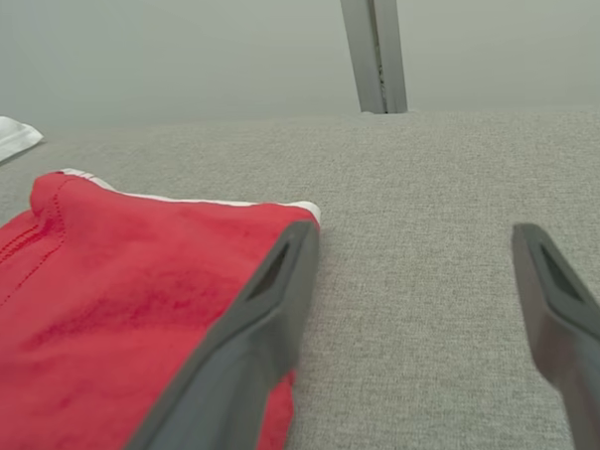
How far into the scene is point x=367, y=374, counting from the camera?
0.217 meters
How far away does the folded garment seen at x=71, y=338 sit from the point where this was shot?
0.194 meters
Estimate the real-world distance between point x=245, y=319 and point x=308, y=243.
0.025 meters
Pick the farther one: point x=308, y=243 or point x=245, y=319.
point x=308, y=243
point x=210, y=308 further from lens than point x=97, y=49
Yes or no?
no
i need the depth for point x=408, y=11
0.650 meters
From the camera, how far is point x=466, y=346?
0.213 meters
